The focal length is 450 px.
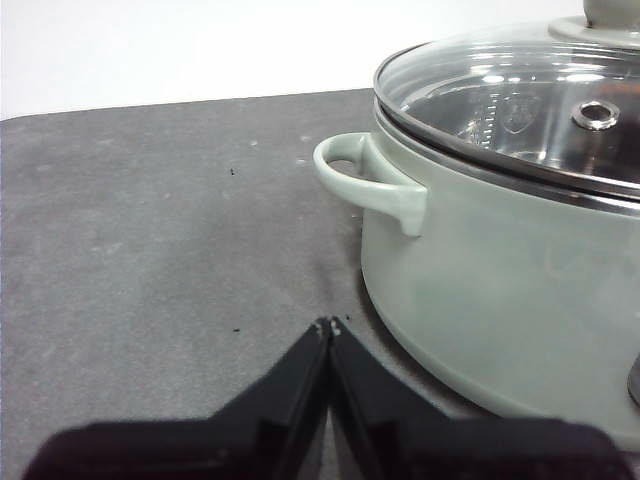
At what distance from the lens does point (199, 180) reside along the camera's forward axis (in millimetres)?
485

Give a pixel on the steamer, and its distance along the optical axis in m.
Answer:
(501, 291), 0.191 m

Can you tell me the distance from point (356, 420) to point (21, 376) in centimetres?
27.4

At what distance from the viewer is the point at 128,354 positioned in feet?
0.94

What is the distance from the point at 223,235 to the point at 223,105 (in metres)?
0.37

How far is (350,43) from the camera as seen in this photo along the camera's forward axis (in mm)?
726

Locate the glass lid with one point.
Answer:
(520,110)

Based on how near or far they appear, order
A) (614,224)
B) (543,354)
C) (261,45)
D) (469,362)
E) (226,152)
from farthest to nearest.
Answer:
(261,45) → (226,152) → (469,362) → (543,354) → (614,224)

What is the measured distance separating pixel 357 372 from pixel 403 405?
15mm

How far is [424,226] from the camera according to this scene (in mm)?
204

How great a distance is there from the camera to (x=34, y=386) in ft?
0.88

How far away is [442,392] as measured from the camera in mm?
256

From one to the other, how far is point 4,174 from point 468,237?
533mm

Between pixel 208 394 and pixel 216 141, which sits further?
pixel 216 141

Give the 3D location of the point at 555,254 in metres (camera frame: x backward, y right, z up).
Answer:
(-0.170, 0.085, -0.005)

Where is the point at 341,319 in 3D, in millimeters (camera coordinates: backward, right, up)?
(-307, 9, -54)

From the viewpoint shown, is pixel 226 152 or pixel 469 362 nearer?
pixel 469 362

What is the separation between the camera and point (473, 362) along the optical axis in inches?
8.67

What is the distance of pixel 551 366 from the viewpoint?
0.20 meters
